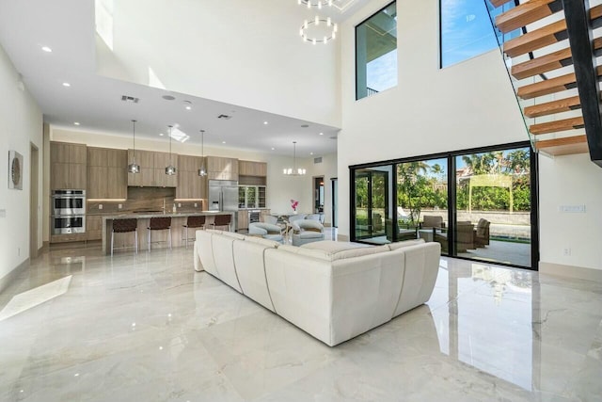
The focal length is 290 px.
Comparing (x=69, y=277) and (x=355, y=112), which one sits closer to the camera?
(x=69, y=277)

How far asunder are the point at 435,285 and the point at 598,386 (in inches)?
88.0

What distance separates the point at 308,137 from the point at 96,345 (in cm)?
801

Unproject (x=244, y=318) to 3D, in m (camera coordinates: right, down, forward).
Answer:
(-0.60, 1.25, 3.02)

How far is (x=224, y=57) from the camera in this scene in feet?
20.2

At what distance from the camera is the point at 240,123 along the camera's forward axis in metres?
7.70

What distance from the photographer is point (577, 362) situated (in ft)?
7.20

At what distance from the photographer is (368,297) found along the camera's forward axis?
257cm

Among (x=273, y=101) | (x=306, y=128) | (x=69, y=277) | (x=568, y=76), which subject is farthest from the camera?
(x=306, y=128)

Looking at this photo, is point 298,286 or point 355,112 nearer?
point 298,286

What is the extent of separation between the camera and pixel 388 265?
2732 mm

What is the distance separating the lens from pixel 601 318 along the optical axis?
2986 millimetres

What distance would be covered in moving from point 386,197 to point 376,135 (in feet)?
5.35

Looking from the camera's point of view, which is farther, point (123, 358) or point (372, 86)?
point (372, 86)

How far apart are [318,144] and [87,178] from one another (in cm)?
741

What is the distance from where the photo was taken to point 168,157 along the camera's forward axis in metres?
9.64

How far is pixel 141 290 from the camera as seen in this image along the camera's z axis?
395 cm

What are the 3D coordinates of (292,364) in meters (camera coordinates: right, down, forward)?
(-0.07, 1.24, 2.17)

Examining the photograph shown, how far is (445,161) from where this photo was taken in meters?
6.11

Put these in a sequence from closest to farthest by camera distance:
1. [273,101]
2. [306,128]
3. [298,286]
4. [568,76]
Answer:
[298,286] < [568,76] < [273,101] < [306,128]

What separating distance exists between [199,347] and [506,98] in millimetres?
6142

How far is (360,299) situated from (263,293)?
1163mm

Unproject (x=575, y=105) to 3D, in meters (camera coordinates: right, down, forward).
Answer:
(3.21, -1.11, 3.34)
